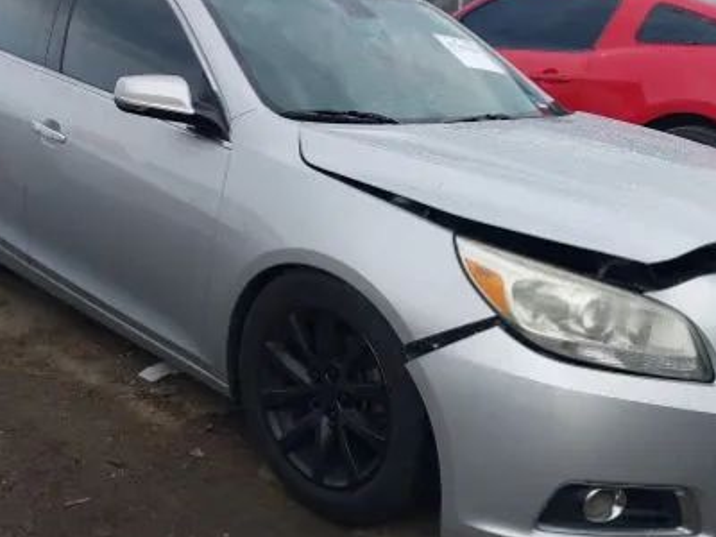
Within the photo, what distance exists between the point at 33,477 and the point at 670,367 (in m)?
1.89

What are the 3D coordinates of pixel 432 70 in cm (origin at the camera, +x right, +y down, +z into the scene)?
(27, -71, 346)

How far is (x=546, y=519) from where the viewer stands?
2324 millimetres

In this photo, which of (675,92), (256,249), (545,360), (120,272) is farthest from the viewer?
(675,92)

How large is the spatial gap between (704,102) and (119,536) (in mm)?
3567

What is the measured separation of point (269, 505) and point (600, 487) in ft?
3.34

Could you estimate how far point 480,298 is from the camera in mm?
2273

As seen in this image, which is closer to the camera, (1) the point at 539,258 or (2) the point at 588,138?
(1) the point at 539,258

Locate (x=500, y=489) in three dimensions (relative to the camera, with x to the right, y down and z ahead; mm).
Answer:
(337, 523, 2294)

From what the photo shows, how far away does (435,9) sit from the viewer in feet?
13.1

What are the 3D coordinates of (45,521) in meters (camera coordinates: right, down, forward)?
(-0.87, 0.70, 2.71)

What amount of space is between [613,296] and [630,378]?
194 millimetres

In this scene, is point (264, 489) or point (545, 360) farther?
point (264, 489)

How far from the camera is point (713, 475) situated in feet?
7.42

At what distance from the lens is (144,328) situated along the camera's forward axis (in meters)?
3.23

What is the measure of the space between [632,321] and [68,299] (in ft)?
7.18

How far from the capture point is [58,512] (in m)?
2.76

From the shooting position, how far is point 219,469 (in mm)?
3031

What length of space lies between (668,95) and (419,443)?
3.20 metres

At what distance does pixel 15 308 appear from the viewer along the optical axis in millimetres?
4252

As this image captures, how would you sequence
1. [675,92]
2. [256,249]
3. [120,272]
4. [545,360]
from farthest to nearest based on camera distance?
[675,92] → [120,272] → [256,249] → [545,360]

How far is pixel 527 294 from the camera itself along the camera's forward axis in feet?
7.42

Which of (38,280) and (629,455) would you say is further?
(38,280)
